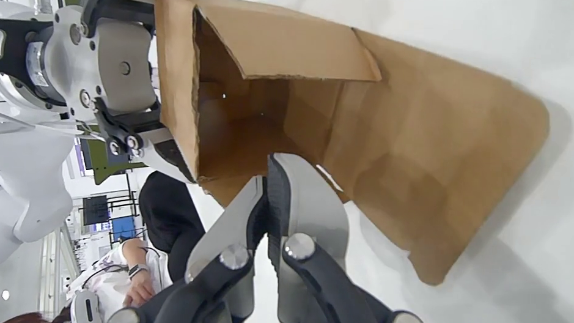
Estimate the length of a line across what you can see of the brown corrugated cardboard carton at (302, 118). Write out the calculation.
True size: about 17.6 cm
Opposite edges: (159, 63), (503, 195)
Apparent size = sqrt((503 - 159)^2 + (195 - 63)^2) = 368 px
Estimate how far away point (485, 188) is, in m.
0.106
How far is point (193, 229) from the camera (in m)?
0.728
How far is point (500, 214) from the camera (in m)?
0.102
